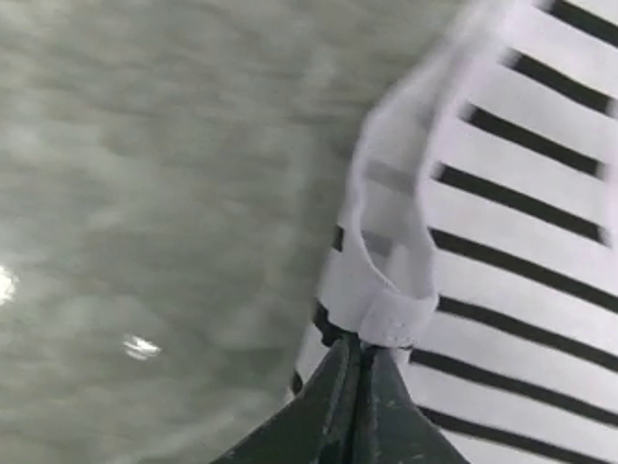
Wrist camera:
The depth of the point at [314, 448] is 8.9 cm.
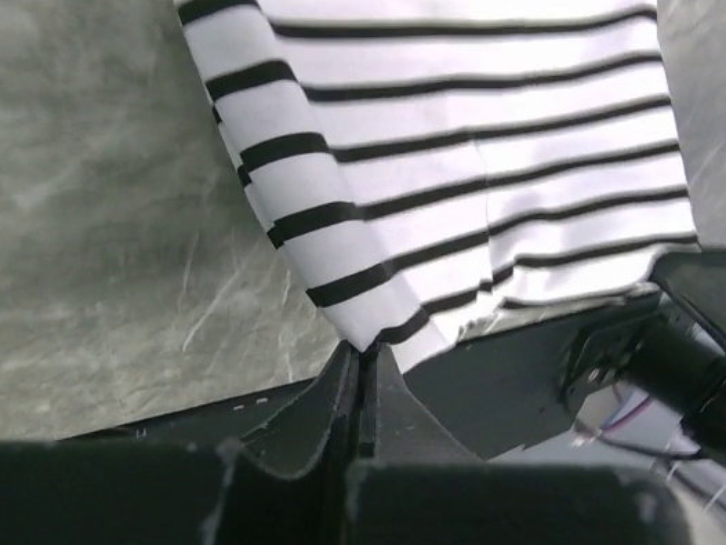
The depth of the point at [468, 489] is 3.1 cm.
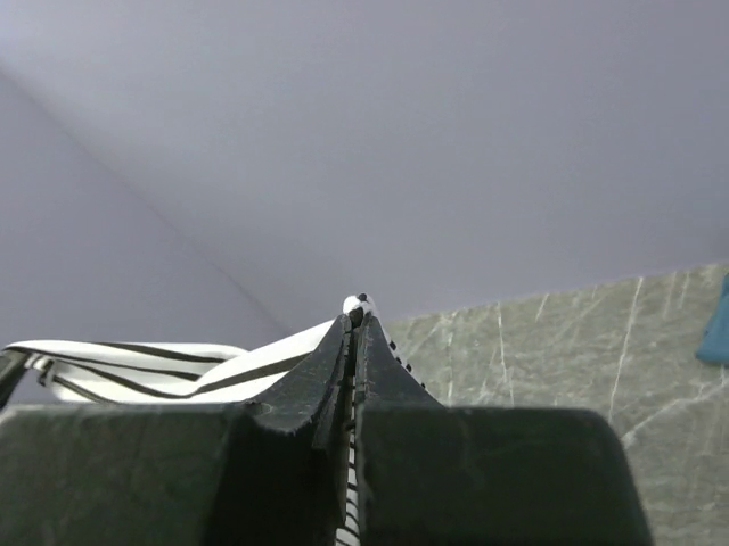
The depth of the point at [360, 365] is 10.1 cm.
